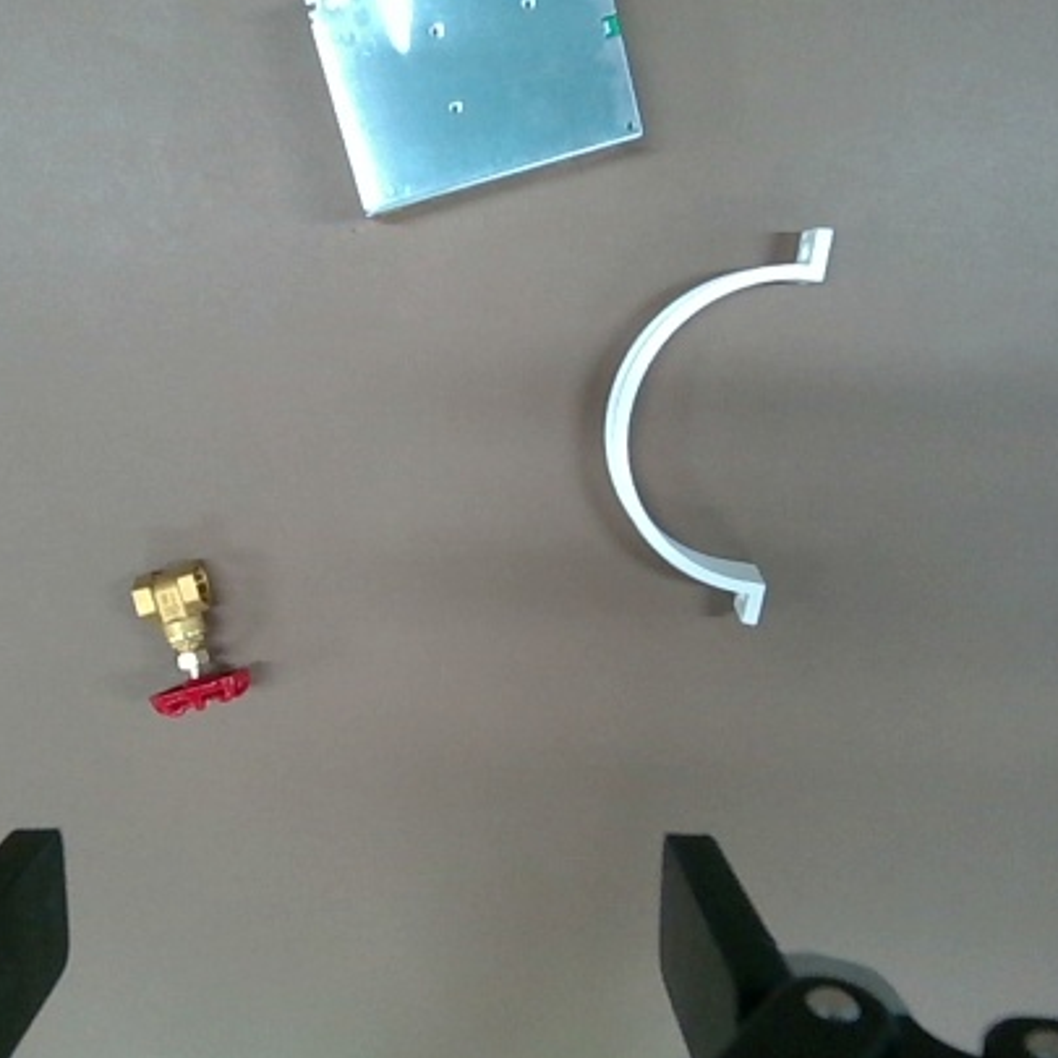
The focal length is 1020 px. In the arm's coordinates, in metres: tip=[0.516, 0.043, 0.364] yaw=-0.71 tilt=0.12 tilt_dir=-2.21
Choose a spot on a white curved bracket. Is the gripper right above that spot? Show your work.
White curved bracket: pixel (735, 576)
Spot straight below the gripper: (400, 482)
Offset right in the image ~ 0.172 m
Offset up in the image ~ -0.048 m
Image right, in the arm's axes = (cos(yaw), sin(yaw)) = (cos(-0.71), sin(-0.71)) = (0.758, -0.652)
Image up, in the arm's axes = (-sin(yaw), cos(yaw)) = (0.652, 0.758)
Move = offset right * image right + offset up * image up = 0.172 * (0.758, -0.652) + (-0.048) * (0.652, 0.758) = (0.099, -0.149) m
Target = tip + move = (0.516, 0.043) + (0.099, -0.149) = (0.615, -0.106) m
Length of the move = sqrt(0.099**2 + (-0.149)**2) = 0.179 m
Lined up (within 0.02 m)? 0.179 >= 0.02, so no
